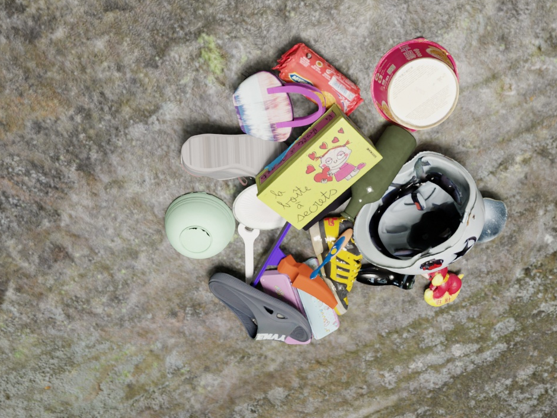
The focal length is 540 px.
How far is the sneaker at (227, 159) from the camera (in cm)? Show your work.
Edges: (181, 148), (285, 148)
True size across the line of sight ≈ 20.9 cm
Size in pixels = 285 − 181 = 104 px
Depth = focal length × true size ÷ size in pixels = 540 × 20.9 ÷ 104 = 108.5 cm
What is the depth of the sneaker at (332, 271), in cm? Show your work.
Edges: (323, 218), (346, 311)
True size across the line of sight ≈ 21.2 cm
Size in pixels = √((346 − 323)² + (311 − 218)²) = 96 px
Depth = focal length × true size ÷ size in pixels = 540 × 21.2 ÷ 96 = 119.2 cm
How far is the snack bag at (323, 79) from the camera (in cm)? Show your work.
Edges: (281, 55), (355, 109)
True size across the line of sight ≈ 17.4 cm
Size in pixels = √((355 − 281)² + (109 − 55)²) = 92 px
Depth = focal length × true size ÷ size in pixels = 540 × 17.4 ÷ 92 = 102.1 cm
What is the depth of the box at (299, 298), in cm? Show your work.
Edges: (298, 263), (325, 336)
True size across the line of sight ≈ 18.1 cm
Size in pixels = √((325 − 298)² + (336 − 263)²) = 78 px
Depth = focal length × true size ÷ size in pixels = 540 × 18.1 ÷ 78 = 125.3 cm
